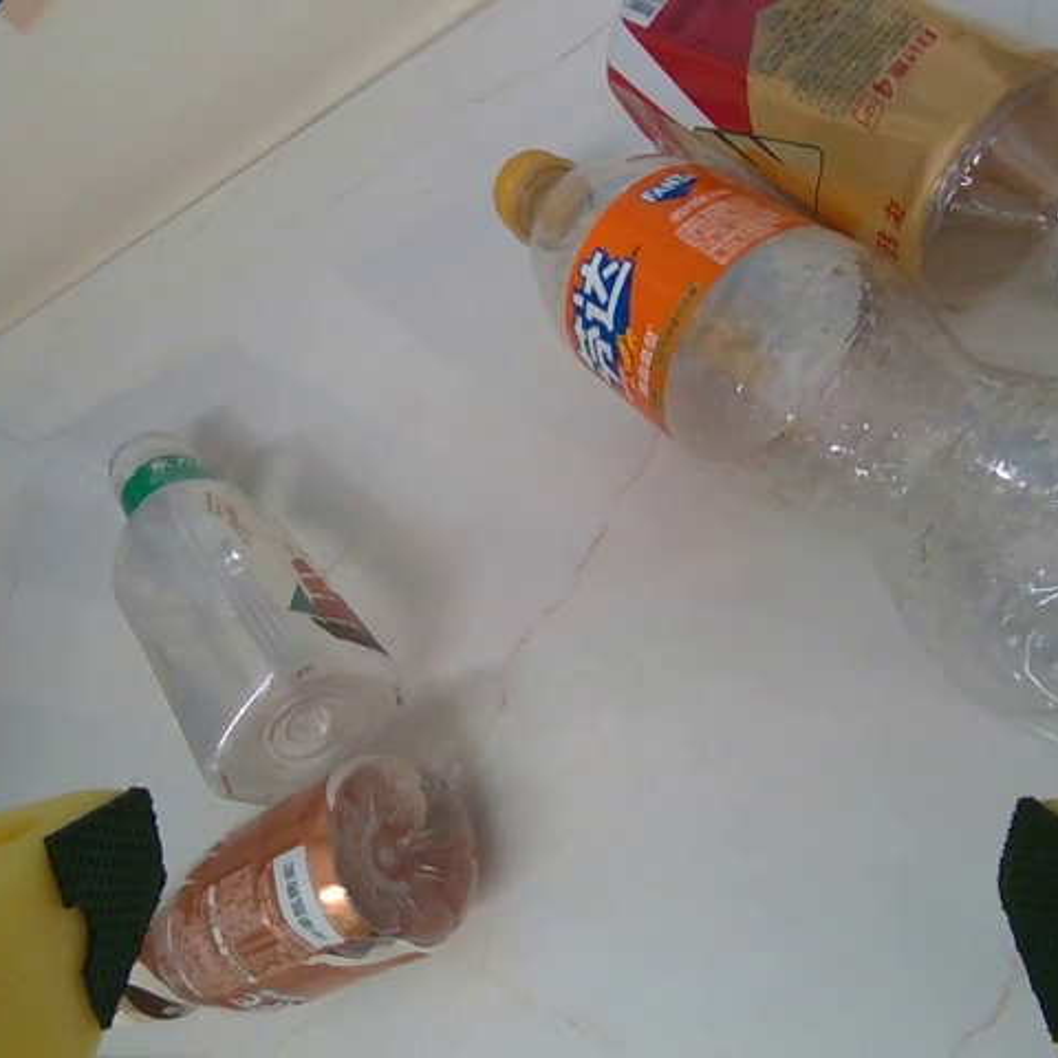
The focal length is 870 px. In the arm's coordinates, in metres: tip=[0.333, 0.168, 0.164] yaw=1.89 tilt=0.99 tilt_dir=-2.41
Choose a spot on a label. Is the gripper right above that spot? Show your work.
Label: at (684, 225)
Where the gripper would land: (896, 873)
Offset right in the picture ≈ -0.017 m
Offset up in the picture ≈ 0.154 m
Picture right, in the arm's axes = (cos(yaw), sin(yaw)) = (cos(1.89), sin(1.89)) = (-0.314, 0.949)
Picture up, in the arm's axes = (-sin(yaw), cos(yaw)) = (-0.949, -0.314)
Move = offset right * picture right + offset up * picture up = -0.017 * (-0.314, 0.949) + 0.154 * (-0.949, -0.314) = (-0.141, -0.064) m
New position = tip + move = (0.333, 0.168) + (-0.141, -0.064) = (0.192, 0.104) m
Length of the move = sqrt((-0.141)^2 + (-0.064)^2) = 0.155 m
Lined up (within 0.02 m)? 0.155 >= 0.02, so no
